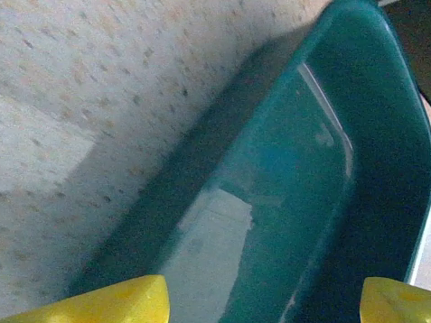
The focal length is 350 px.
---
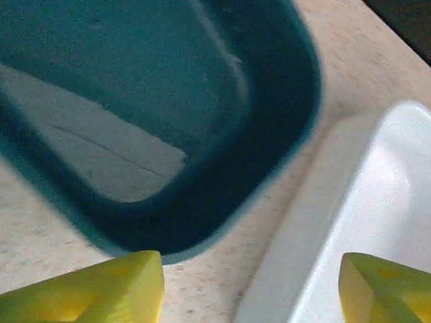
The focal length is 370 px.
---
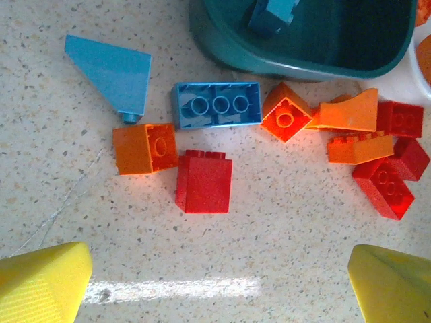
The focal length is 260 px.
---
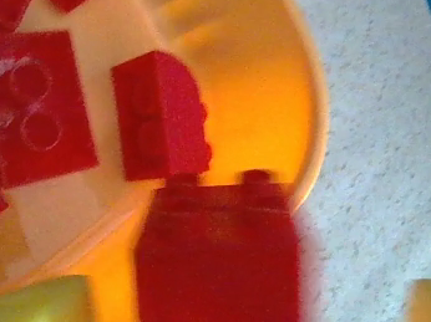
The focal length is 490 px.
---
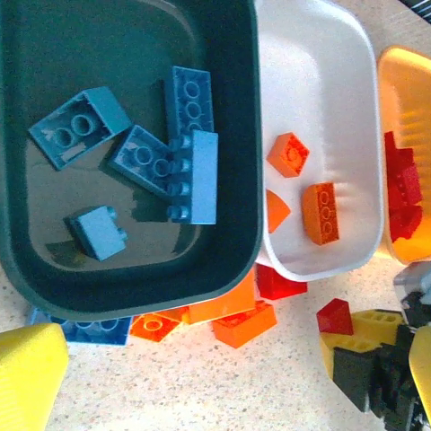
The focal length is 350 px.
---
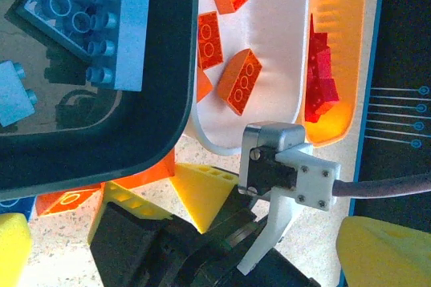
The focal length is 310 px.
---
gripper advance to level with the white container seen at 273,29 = 275 mm
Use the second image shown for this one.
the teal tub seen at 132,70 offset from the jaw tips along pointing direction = 150 mm
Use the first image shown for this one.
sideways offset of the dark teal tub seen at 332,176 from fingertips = 50 mm to the right
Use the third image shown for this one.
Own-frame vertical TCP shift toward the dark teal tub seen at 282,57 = up
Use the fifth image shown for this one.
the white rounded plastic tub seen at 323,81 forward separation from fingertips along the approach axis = 346 mm
